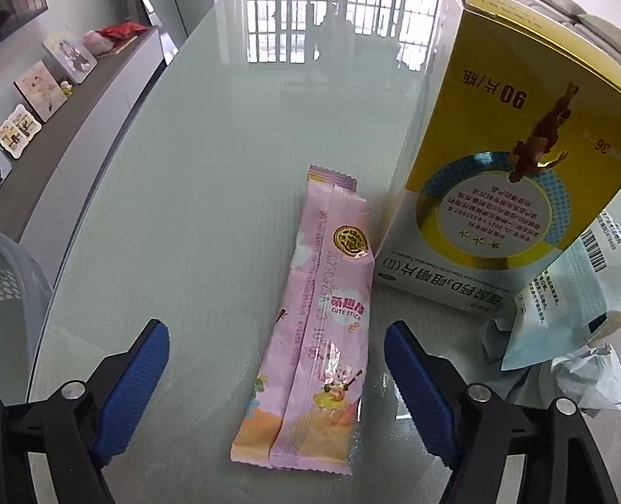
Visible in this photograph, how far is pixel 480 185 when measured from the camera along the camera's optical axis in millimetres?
84

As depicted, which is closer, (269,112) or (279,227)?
(279,227)

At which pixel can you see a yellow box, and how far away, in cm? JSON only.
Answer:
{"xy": [511, 178], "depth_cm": 7.8}

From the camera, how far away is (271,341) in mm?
117

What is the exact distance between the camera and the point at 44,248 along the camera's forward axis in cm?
63.4

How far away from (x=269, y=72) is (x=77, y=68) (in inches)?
45.43

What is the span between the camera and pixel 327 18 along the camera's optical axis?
358 mm

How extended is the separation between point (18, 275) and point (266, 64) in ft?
0.855

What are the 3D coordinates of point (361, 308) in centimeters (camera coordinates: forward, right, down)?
(11.7, 1.8, 2.0)

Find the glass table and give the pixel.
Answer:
[224, 156]

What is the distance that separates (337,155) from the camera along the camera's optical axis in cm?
19.5

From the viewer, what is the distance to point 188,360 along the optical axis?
122 mm

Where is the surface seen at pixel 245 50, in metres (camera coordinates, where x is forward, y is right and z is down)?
(0.280, -0.060, -0.199)

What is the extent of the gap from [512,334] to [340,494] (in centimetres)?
9.0

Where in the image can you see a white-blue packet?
(576, 297)

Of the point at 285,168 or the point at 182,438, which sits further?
the point at 285,168

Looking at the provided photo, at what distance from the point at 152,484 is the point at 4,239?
0.198 m

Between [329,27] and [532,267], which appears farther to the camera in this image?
[329,27]

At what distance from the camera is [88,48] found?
0.943 m

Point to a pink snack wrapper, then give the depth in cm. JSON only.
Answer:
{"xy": [316, 335], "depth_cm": 11.1}

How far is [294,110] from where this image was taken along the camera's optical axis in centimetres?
22.0
